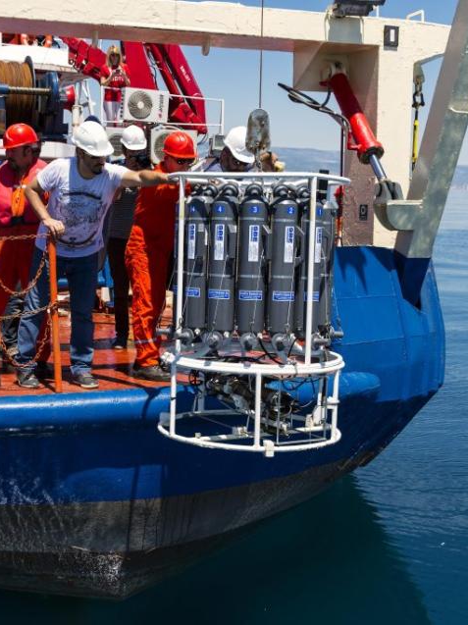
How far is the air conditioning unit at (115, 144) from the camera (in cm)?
1191.0
